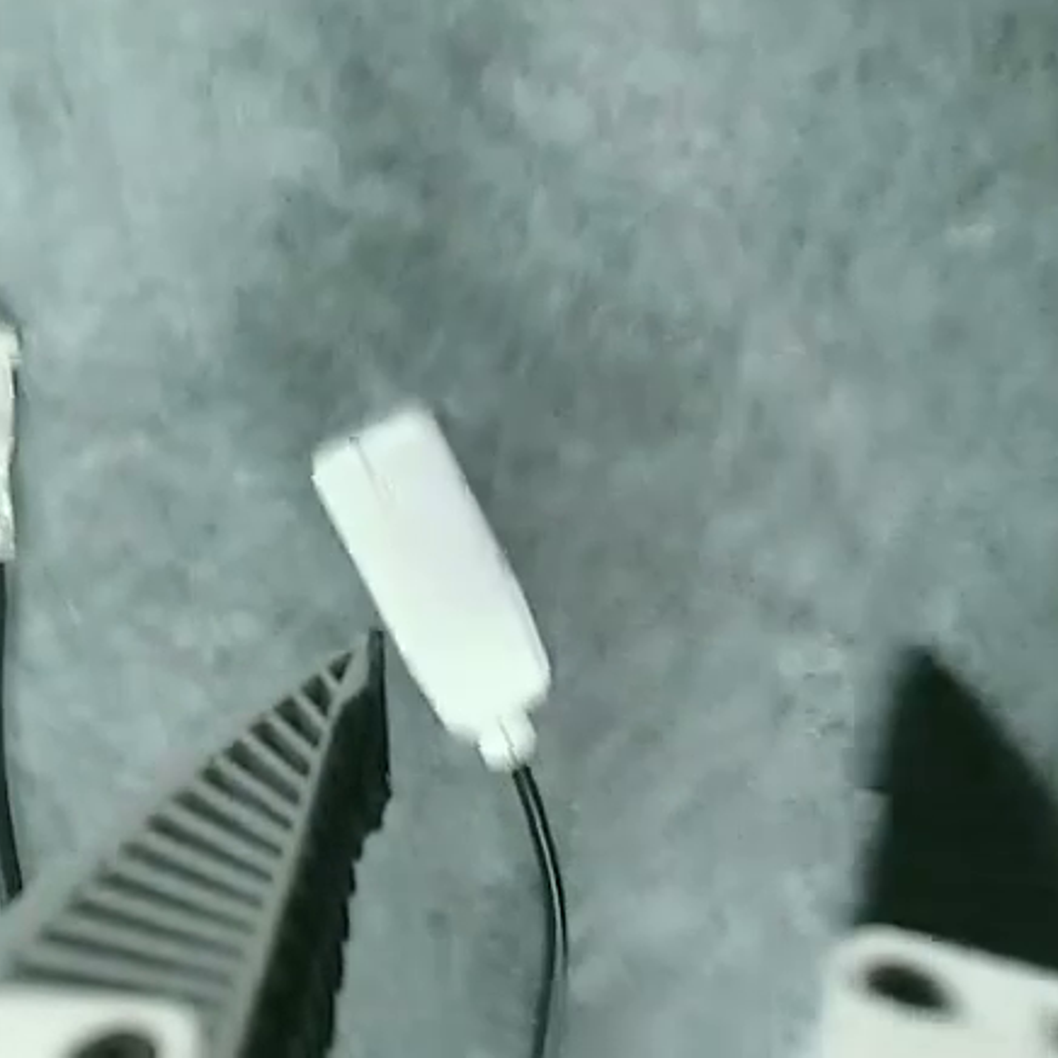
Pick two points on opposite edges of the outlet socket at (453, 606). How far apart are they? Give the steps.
Physical size ≈ 6.0 cm
Edges: (362, 429), (530, 755)
Size in pixels = √((530 − 362)² + (755 − 429)²) = 367 px
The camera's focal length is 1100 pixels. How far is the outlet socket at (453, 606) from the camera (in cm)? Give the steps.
Distance = focal length × physical size / size in pixels = 1100 × 6.0 / 367 = 18.0 cm
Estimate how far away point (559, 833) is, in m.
0.183
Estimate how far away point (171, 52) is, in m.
0.169
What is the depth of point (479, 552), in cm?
17.6
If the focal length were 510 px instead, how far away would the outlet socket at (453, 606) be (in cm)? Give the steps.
Distance = focal length × physical size / size in pixels = 510 × 6.0 / 367 = 8.3 cm
